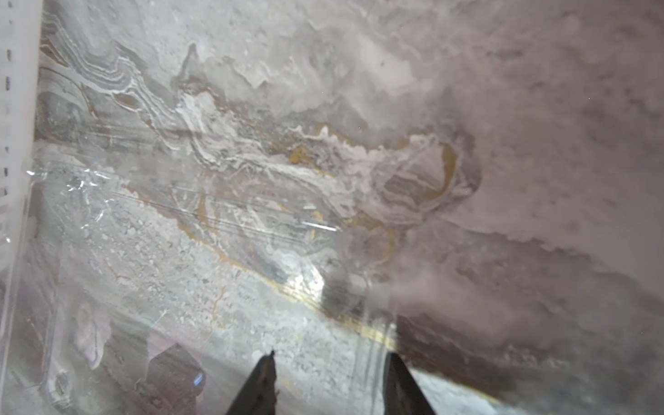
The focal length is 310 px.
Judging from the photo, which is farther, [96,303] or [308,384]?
[96,303]

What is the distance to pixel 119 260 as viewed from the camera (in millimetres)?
152

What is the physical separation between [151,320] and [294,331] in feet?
0.281

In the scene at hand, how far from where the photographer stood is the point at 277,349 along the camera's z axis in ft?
0.407

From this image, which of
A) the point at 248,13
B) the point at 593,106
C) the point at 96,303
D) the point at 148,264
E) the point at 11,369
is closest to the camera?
the point at 593,106

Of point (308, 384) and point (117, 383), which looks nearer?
point (308, 384)

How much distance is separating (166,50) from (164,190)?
51 mm

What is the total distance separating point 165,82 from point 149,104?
0.041ft

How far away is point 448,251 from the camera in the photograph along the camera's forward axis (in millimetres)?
87

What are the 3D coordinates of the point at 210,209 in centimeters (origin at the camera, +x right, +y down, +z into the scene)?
(-4.7, 0.1, 11.9)

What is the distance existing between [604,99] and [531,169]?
0.061ft

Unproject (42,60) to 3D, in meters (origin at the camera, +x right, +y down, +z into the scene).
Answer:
(-0.134, -0.063, 0.136)

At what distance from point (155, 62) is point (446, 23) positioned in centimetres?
10.1

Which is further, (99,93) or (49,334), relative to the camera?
(49,334)

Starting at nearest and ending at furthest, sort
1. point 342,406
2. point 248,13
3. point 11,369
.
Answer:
point 248,13
point 342,406
point 11,369

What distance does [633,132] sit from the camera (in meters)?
0.066

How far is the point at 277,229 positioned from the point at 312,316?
0.032m

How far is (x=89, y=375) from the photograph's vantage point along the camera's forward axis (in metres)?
0.198

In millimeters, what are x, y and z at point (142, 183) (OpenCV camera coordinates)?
(-82, -10, 130)

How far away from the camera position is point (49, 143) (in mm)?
150

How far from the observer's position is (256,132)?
0.102m

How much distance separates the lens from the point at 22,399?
0.263 metres

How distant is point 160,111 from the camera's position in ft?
0.380
